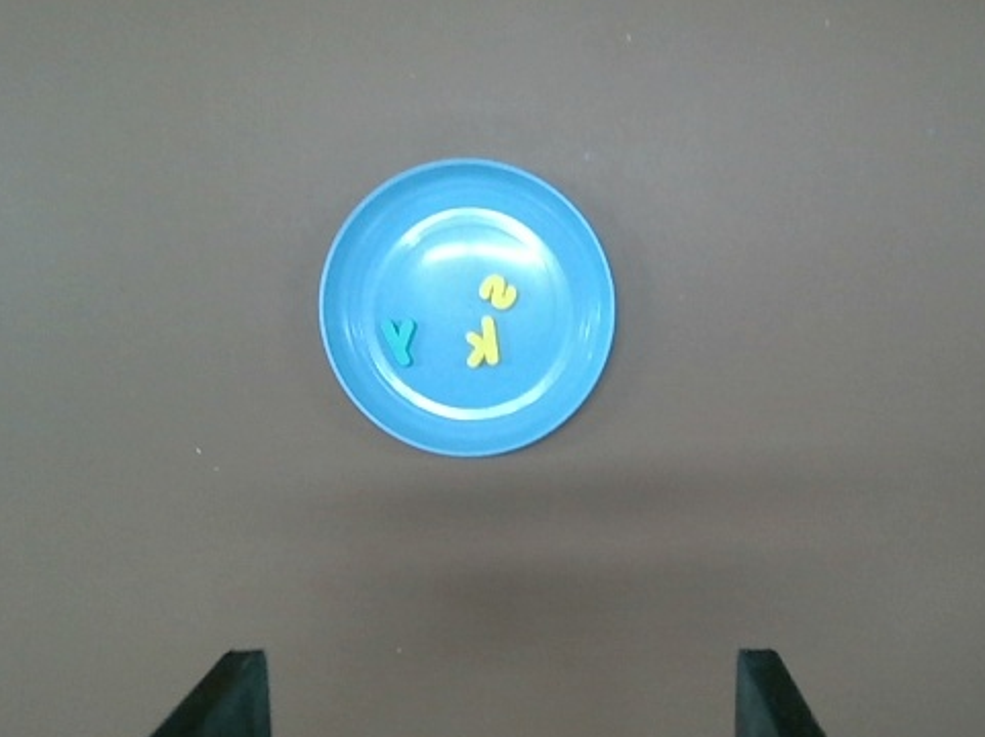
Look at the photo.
For a straight-on approach to the blue plate at 469,308, shift the end effector 4.9 cm to the left and 6.9 cm up.
The remaining forward travel before the fingers are even with the blue plate at 469,308 is 39.0 cm.
